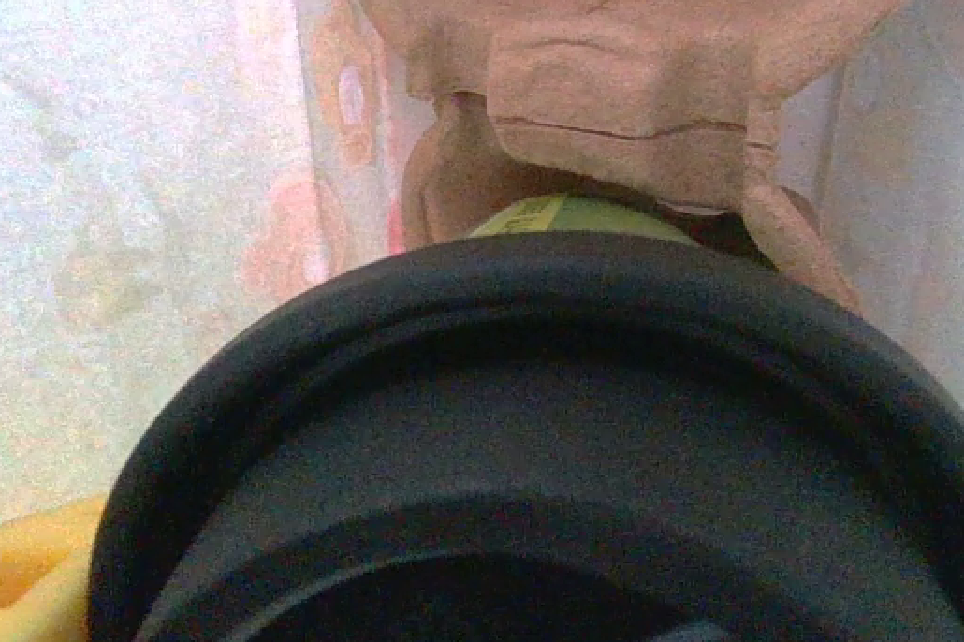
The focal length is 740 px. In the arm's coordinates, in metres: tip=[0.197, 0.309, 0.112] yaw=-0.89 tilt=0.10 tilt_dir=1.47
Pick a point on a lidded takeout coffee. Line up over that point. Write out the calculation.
Lidded takeout coffee: pixel (560, 379)
Where the gripper would land: (578, 223)
Offset right in the picture ~ 0.002 m
Offset up in the picture ~ 0.032 m (measured parallel to the ground, though from here the point appears below the landing spot)
Picture right, in the arm's axes = (cos(yaw), sin(yaw)) = (cos(-0.89), sin(-0.89)) = (0.629, -0.777)
Picture up, in the arm's axes = (-sin(yaw), cos(yaw)) = (0.777, 0.629)
Move = offset right * picture right + offset up * picture up = 0.002 * (0.629, -0.777) + 0.032 * (0.777, 0.629) = (0.026, 0.019) m
New position = tip + move = (0.197, 0.309) + (0.026, 0.019) = (0.223, 0.328) m
Distance to move = sqrt(0.026**2 + 0.019**2) = 0.032 m
Lined up to begin with (within 0.02 m)? 0.032 >= 0.02, so no
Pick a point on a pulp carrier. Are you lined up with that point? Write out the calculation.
Pulp carrier: pixel (635, 60)
Where the gripper would land: (578, 223)
Offset right in the picture ~ 0.010 m
Offset up in the picture ~ 0.050 m
Picture right, in the arm's axes = (cos(yaw), sin(yaw)) = (cos(-0.89), sin(-0.89)) = (0.629, -0.777)
Picture up, in the arm's axes = (-sin(yaw), cos(yaw)) = (0.777, 0.629)
Move = offset right * picture right + offset up * picture up = 0.010 * (0.629, -0.777) + 0.050 * (0.777, 0.629) = (0.045, 0.024) m
New position = tip + move = (0.197, 0.309) + (0.045, 0.024) = (0.242, 0.333) m
Distance to move = sqrt(0.045**2 + 0.024**2) = 0.051 m
Lined up (within 0.02 m)? 0.051 >= 0.02, so no
